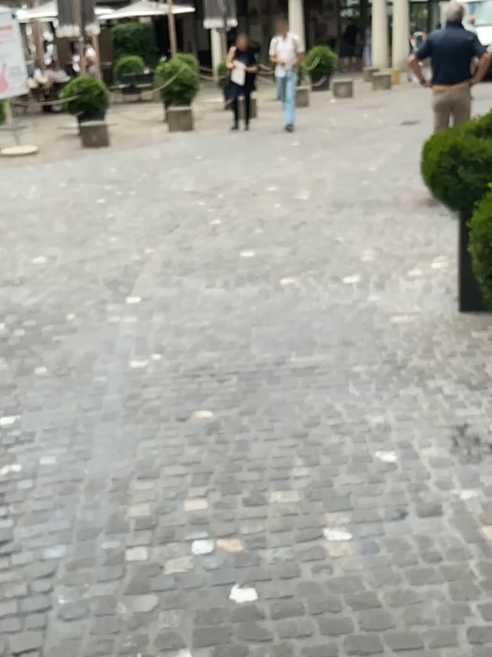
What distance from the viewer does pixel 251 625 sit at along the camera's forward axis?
2.77 metres

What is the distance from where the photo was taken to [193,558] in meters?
3.18

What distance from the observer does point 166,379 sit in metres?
4.96

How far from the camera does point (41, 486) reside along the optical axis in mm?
3806

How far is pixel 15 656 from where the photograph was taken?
2.68 m

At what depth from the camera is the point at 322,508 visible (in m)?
3.46

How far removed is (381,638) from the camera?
8.70ft

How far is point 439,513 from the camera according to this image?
336 centimetres

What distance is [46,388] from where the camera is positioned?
4939 mm
